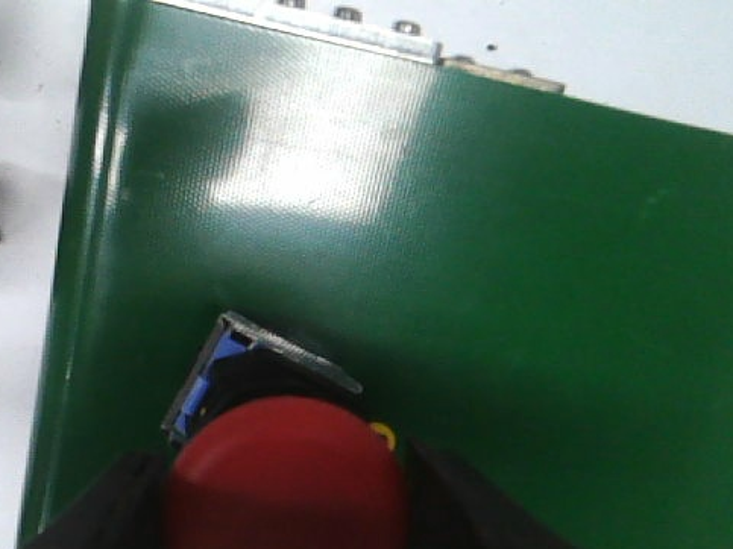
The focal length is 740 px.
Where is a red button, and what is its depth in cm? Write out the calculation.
Pixel: (286, 496)
Endpoints: (166, 517), (405, 517)
Size in pixels = 405 − 166 = 239 px
Actual size ≈ 3.9 cm
Distance from the camera = focal length × actual size / size in pixels = 740 × 3.9 / 239 = 12.1 cm
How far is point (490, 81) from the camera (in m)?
0.173
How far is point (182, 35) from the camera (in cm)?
16.2
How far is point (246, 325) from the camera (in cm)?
17.0
